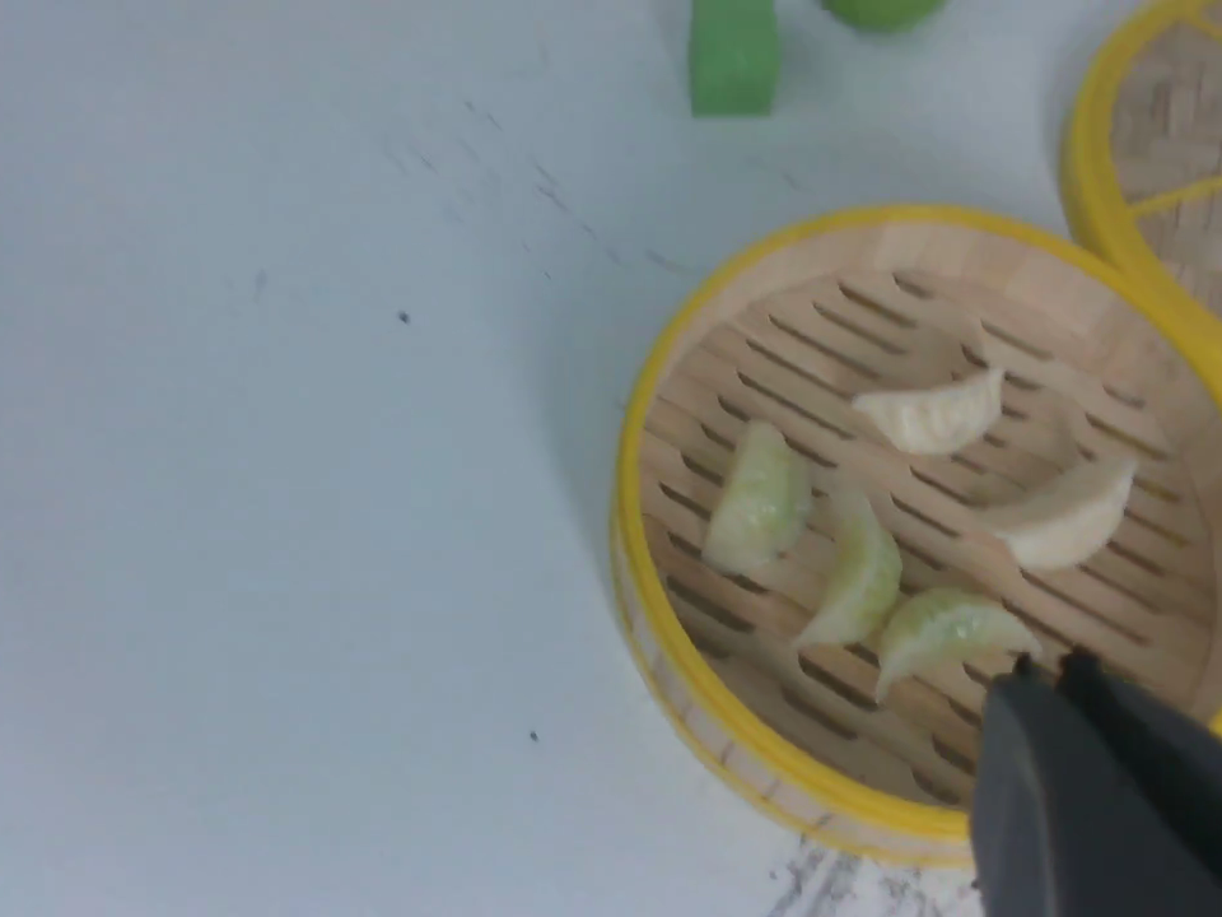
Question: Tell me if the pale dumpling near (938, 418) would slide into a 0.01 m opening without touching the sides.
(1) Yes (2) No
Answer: 2

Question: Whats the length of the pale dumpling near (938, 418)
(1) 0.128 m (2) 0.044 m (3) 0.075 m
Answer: 2

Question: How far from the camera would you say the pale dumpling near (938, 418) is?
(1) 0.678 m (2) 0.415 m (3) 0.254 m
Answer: 2

